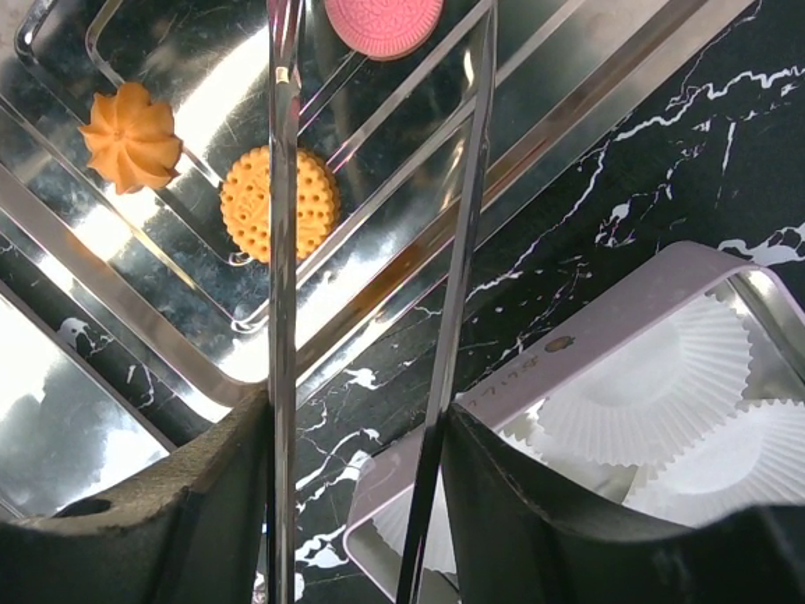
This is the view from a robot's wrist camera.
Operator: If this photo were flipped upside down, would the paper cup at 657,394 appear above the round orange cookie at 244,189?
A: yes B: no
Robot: A
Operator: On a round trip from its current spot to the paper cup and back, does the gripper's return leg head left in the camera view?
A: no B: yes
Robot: B
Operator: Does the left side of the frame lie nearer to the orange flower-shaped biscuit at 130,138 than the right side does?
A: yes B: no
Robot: A
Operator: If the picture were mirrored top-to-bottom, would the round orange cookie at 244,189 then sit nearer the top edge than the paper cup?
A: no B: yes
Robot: A
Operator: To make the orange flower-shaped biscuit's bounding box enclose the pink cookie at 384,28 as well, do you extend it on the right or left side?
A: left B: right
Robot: B
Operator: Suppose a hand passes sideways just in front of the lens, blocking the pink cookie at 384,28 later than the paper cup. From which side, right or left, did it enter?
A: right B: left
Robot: A
